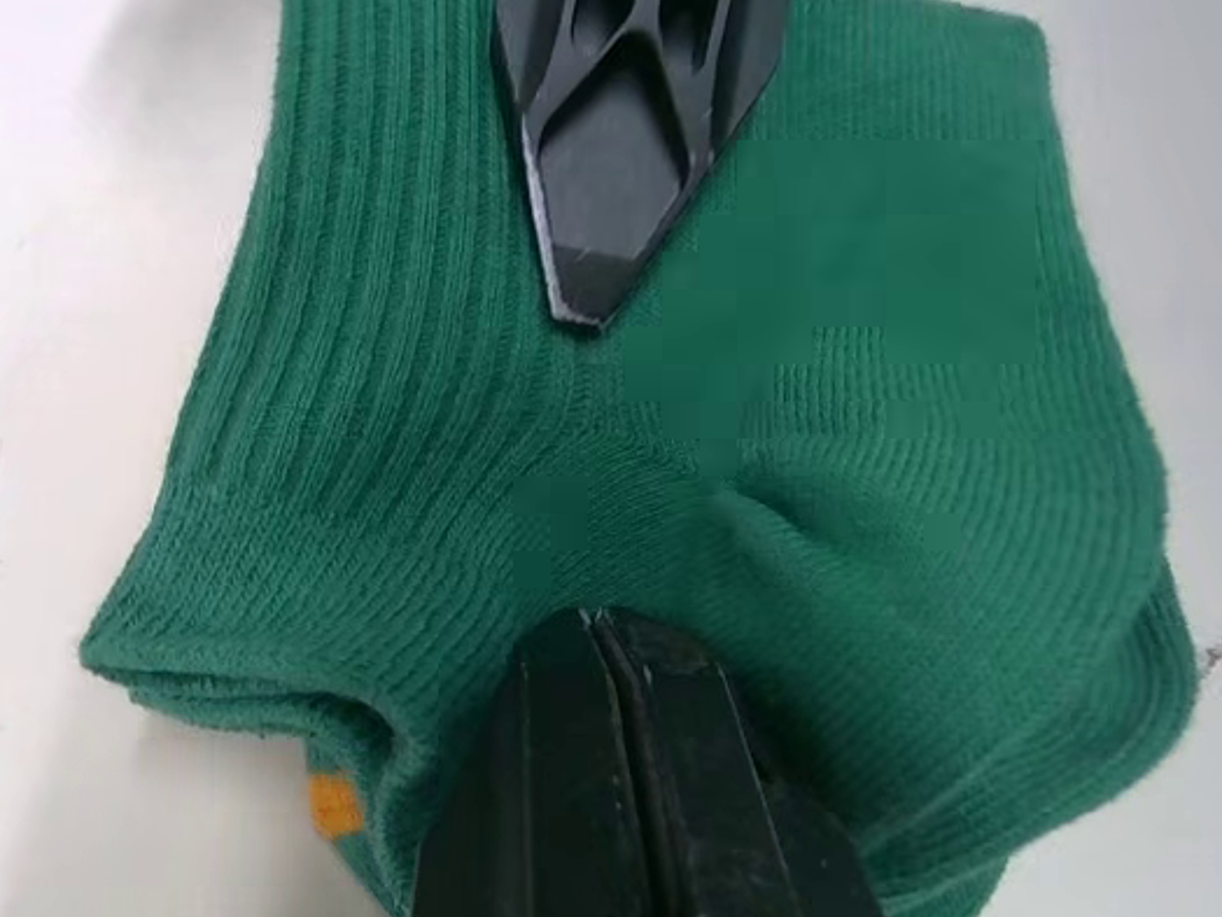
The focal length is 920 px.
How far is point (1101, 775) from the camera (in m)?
0.077
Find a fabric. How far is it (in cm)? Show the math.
Position in the image: (852, 451)
Edge pixels: (182, 410), (1164, 504)
Size in pixels = sqrt((1164 - 182)^2 + (504 - 410)^2) = 986 px
Physical size ≈ 9.4 cm
Distance from the camera = focal length * physical size / size in pixels = 920 * 9.4 / 986 = 8.8 cm
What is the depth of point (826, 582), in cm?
8.0
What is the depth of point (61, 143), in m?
0.147
